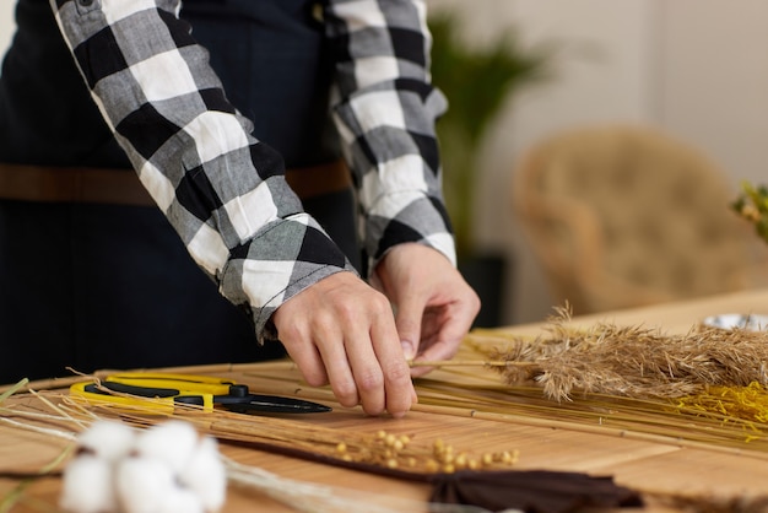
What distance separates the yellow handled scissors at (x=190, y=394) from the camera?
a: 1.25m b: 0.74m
a
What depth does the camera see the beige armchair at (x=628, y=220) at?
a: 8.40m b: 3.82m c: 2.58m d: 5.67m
b
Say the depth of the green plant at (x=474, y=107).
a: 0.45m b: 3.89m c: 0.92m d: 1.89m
b
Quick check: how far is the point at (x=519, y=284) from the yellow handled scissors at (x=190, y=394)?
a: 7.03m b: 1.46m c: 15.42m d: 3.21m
d
